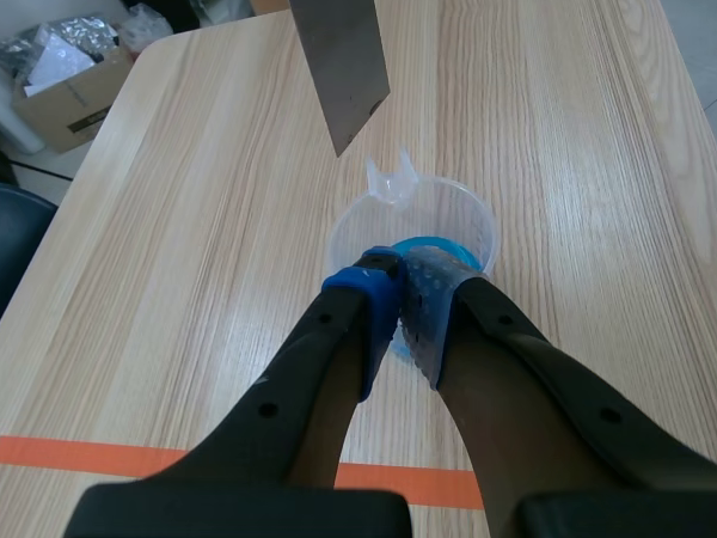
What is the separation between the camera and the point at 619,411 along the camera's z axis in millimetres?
61

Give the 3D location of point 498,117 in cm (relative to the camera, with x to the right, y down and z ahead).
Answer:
(12.1, -13.0, 40.4)

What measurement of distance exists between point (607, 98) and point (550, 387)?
0.40 metres

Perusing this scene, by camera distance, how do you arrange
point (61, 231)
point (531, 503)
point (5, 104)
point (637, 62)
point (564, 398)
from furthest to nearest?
point (5, 104) > point (61, 231) > point (637, 62) > point (564, 398) > point (531, 503)

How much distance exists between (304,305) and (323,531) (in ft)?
1.04

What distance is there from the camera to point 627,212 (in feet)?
1.07

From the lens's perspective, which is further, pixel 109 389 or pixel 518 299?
pixel 109 389

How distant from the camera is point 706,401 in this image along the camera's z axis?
25.4 cm

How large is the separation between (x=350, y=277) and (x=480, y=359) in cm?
3.1

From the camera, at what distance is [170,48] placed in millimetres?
627

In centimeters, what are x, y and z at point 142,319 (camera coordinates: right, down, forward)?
(-17.9, 4.2, 38.8)

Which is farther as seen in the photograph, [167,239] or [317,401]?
[167,239]

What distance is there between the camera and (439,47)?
477mm

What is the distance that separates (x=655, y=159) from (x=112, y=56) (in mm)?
1993

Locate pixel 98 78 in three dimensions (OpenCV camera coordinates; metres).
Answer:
(-1.008, -0.740, 1.808)

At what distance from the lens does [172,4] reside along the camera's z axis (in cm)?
209.7

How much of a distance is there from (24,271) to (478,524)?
0.49 m

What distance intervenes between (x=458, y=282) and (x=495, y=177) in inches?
11.71

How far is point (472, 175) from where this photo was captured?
378 mm

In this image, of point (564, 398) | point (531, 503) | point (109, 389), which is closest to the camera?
point (531, 503)

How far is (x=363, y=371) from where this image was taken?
101 mm

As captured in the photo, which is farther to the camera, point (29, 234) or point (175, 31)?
point (175, 31)

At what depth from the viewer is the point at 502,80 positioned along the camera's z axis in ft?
1.40
